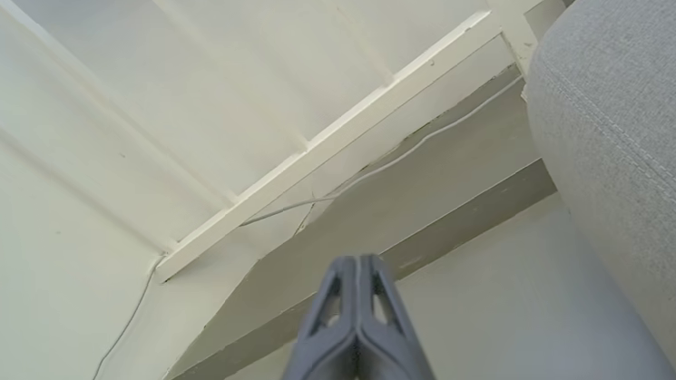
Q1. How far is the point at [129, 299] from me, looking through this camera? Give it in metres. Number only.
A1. 0.946

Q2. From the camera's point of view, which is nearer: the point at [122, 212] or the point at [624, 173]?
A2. point at [624, 173]

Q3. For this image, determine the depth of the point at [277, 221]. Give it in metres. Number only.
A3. 1.100

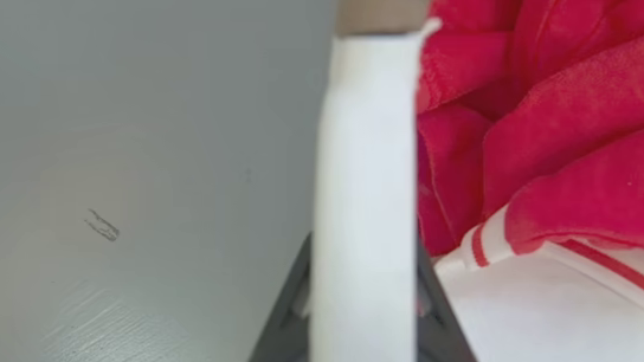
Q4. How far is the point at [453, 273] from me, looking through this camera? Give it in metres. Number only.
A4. 0.160

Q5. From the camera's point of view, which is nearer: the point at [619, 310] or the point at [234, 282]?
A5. point at [619, 310]

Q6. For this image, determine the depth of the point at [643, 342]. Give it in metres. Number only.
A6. 0.151

